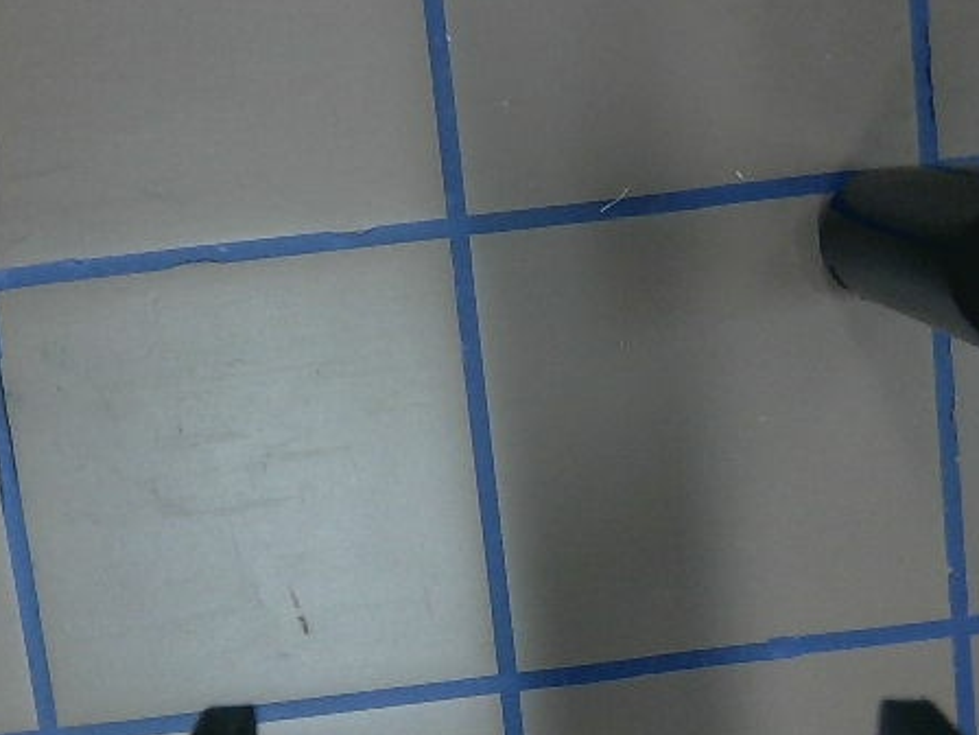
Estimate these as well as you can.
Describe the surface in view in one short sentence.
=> It is a flat, greyish, slightly scuffed surface marked with blue lines.
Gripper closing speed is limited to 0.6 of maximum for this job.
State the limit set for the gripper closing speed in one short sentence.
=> The gripper closing speed is limited to 0.6 of maximum.
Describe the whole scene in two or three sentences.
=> A flat, greyish surface is divided into large squares by blue lines, with a few scuffs and bits of debris on it. A dark, rounded object reaches in from the right edge, and two small dark tips show at the bottom of the view. The left side is lit more brightly, while soft shadows fall across the right.
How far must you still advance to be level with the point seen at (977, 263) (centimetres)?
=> 20.8cm.
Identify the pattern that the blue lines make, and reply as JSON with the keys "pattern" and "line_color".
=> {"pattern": "grid", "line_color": "blue"}
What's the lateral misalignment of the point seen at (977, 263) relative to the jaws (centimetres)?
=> Right by 16.4cm.
